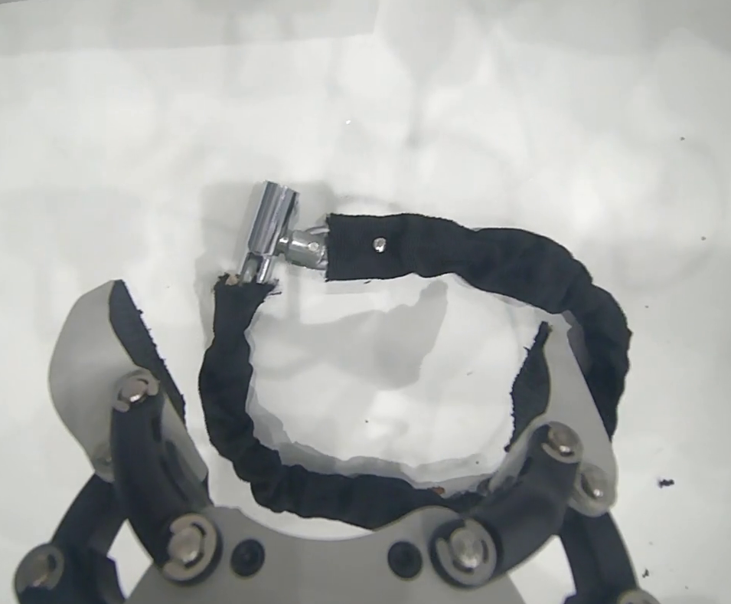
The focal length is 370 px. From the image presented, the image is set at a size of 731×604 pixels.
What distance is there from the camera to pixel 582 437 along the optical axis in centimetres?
8.6

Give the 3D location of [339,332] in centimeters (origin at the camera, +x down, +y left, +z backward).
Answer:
(1.7, 1.4, -20.1)

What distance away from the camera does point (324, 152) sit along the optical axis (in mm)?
184

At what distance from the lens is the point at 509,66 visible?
0.184 meters

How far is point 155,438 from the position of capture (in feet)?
0.217

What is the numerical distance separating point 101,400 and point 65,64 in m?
0.197

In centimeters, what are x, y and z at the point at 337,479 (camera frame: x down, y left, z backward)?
(10.1, 1.6, -20.7)

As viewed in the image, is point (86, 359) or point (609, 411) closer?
point (86, 359)

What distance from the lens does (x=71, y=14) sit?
16.0cm

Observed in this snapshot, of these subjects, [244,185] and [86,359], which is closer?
[86,359]

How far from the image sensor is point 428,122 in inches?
7.31

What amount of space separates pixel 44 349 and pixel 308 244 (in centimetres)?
16.8

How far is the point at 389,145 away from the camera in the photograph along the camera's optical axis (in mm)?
186

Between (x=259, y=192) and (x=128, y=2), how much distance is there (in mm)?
115

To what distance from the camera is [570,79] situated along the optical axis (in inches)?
7.39

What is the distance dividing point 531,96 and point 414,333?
0.441ft
